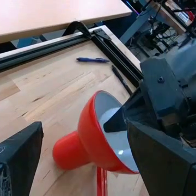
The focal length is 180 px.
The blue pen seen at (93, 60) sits 21.8 inches from the camera.
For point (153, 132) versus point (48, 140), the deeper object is point (48, 140).
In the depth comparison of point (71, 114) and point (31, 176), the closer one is point (31, 176).
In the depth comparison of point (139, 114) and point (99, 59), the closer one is point (139, 114).
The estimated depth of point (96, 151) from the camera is 7.9 inches.
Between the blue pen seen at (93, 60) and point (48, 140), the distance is 12.4 inches.
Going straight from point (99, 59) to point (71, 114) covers 9.8 inches.
